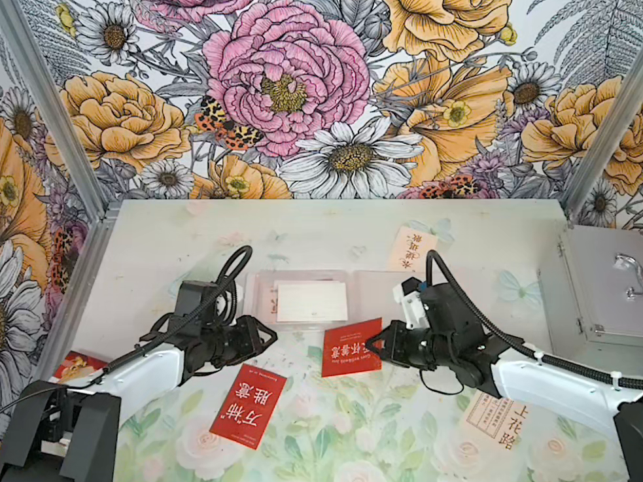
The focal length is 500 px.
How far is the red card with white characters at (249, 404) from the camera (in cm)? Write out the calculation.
Opposite edges: (233, 439), (265, 370)
True size ≈ 13.4 cm
Apparent size = sqrt((265 - 233)^2 + (439 - 370)^2) = 76 px
Distance = focal length * true size / apparent size = 500 * 13.4 / 76 = 88.2 cm
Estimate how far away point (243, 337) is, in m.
0.822
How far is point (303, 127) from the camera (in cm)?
110.5
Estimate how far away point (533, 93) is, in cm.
104.6
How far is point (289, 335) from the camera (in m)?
1.001
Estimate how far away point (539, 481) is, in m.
0.827
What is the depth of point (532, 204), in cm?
127.0
